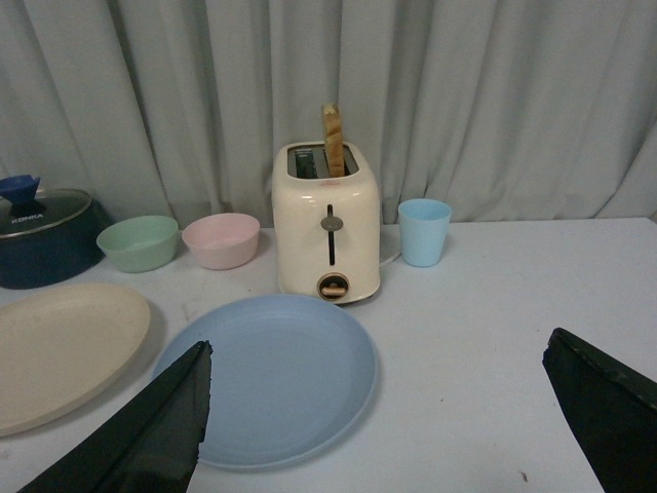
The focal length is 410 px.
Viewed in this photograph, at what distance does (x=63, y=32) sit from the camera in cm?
52.9

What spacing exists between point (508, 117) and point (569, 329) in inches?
12.95

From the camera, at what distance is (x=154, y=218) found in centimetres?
67.7

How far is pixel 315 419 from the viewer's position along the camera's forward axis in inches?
15.00

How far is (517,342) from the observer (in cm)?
47.4

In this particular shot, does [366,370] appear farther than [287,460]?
Yes

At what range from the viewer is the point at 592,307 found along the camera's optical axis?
0.53m

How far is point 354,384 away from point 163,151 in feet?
1.55

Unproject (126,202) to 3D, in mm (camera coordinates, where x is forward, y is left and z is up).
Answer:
(686, 342, 82)

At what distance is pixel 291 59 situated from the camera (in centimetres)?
56.0

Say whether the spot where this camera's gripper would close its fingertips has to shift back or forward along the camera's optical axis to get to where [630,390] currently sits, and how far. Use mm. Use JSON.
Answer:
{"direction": "back", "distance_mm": 25}

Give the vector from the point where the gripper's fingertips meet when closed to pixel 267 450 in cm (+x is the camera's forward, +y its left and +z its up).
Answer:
(25.5, 6.2, -15.1)

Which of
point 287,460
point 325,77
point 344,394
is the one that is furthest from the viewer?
point 325,77

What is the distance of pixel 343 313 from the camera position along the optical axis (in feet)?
1.57

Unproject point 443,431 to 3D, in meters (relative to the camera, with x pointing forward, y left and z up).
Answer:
(0.375, -0.106, -0.166)

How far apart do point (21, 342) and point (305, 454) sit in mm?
379

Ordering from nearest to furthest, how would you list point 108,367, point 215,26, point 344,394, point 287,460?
point 287,460 < point 344,394 < point 108,367 < point 215,26

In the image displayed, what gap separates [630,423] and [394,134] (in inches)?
23.44

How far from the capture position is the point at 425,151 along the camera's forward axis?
0.64 m

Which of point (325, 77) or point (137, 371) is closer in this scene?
point (137, 371)

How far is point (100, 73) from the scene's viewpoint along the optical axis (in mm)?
560

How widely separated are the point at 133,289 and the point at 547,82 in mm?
665

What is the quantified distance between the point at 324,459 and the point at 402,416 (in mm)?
86

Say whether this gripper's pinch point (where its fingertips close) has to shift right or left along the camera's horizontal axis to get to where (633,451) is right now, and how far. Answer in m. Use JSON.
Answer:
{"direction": "right", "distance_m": 0.048}

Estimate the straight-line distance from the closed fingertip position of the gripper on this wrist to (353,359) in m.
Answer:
0.35

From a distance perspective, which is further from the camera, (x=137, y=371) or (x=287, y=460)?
(x=137, y=371)

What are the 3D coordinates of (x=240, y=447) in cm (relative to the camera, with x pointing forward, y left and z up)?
(35.7, 7.8, -17.2)
